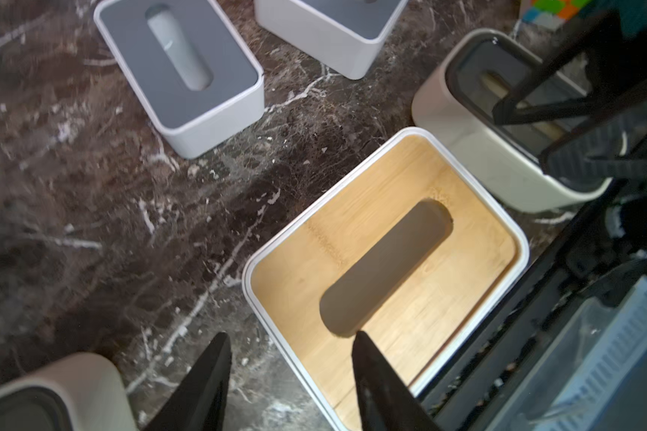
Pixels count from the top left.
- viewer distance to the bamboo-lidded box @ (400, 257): 0.174 m
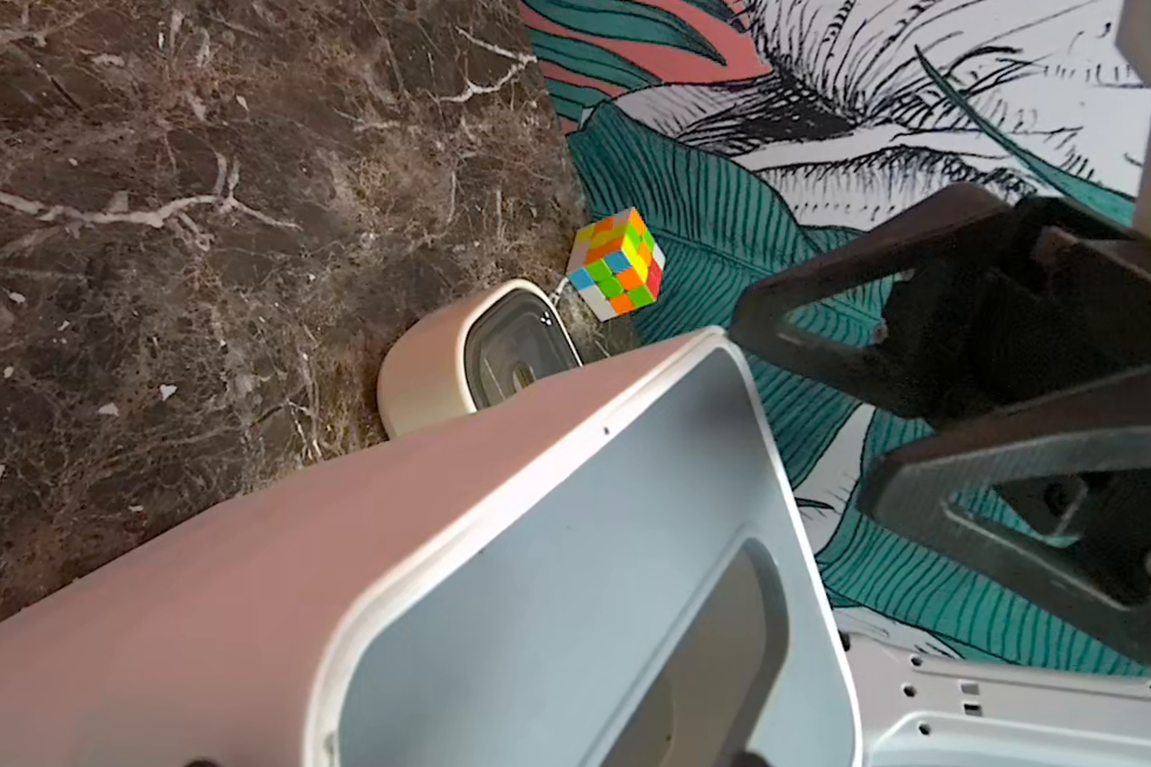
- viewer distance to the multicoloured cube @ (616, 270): 0.631 m
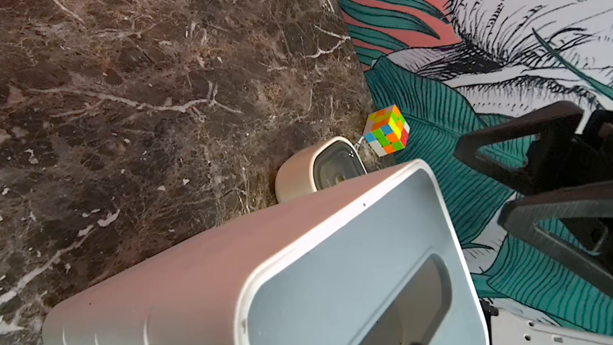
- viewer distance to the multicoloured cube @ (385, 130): 0.637 m
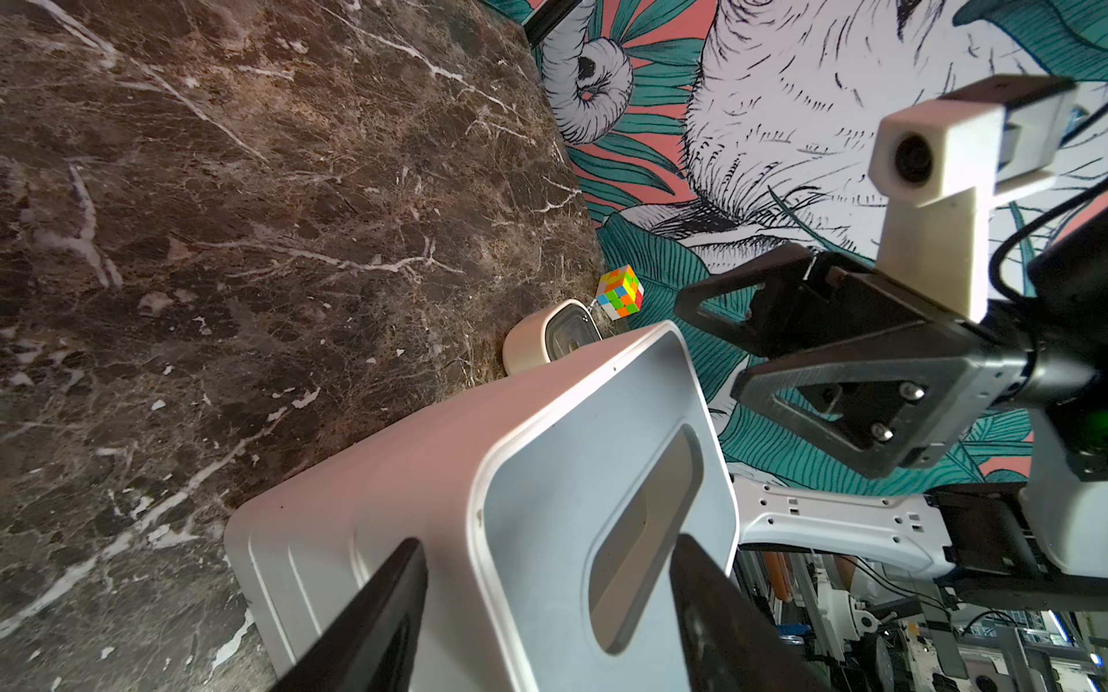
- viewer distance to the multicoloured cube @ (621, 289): 0.627 m
